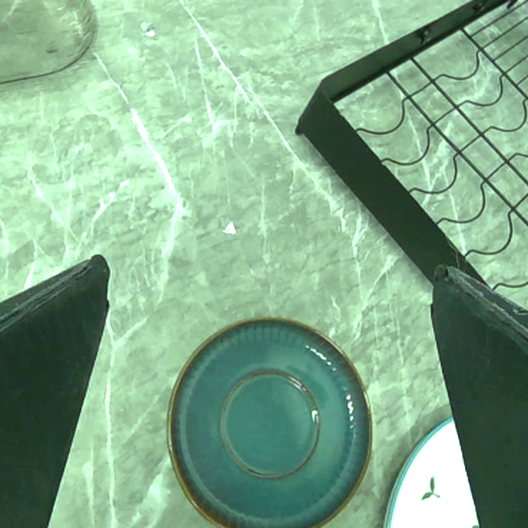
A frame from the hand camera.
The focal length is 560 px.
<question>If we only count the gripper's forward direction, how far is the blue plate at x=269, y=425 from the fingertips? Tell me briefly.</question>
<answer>4.7 centimeters.</answer>
